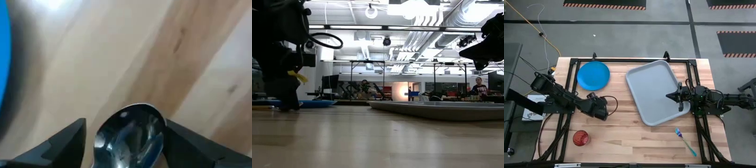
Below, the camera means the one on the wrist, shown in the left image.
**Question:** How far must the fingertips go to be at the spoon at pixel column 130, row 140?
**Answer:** 1.1 cm

